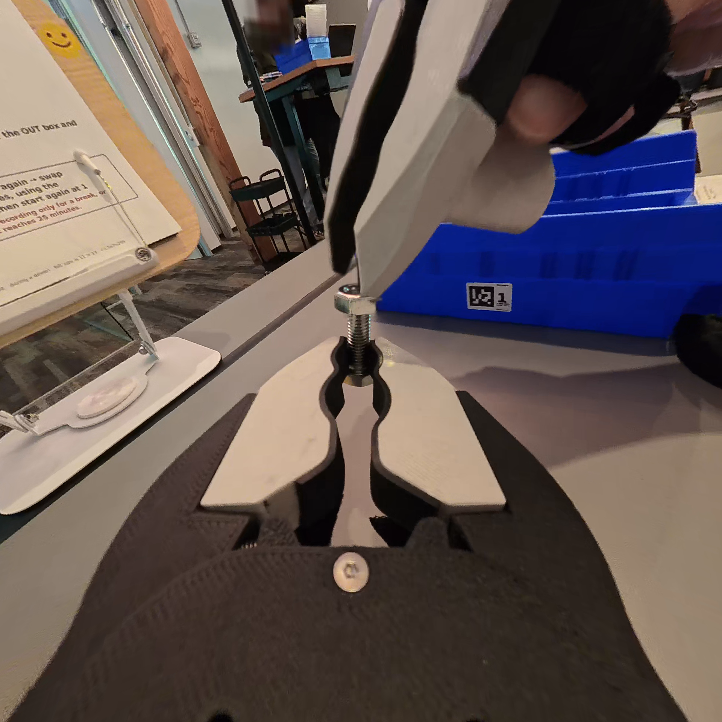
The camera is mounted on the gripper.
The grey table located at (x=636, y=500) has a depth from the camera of 16 centimeters.
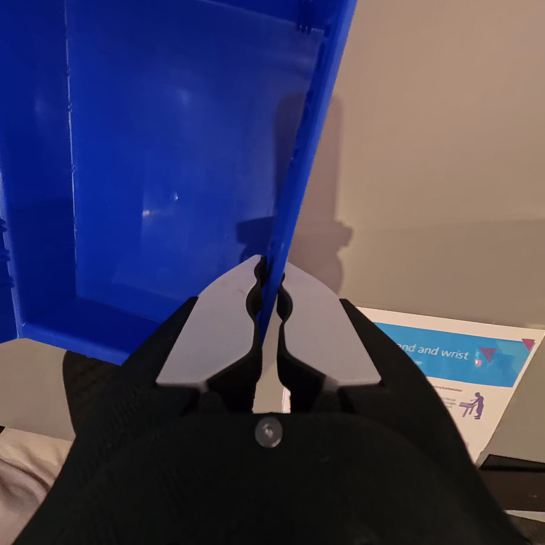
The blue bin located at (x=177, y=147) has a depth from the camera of 18 centimeters.
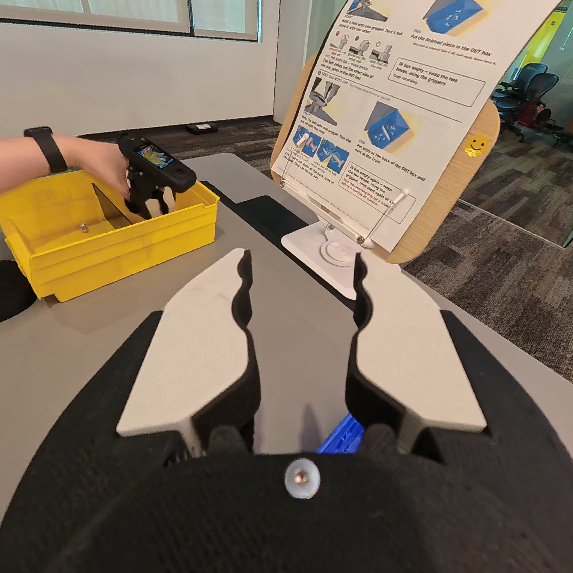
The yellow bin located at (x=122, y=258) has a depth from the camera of 50 centimeters.
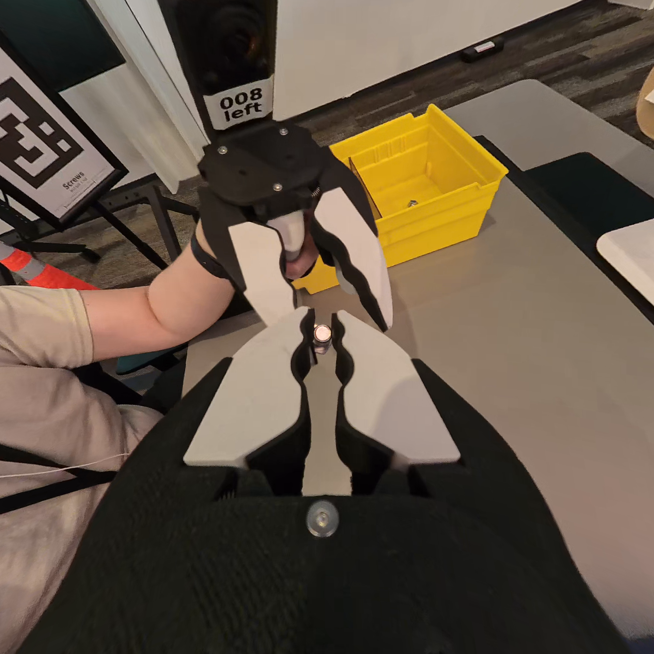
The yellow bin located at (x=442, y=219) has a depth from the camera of 36 centimeters.
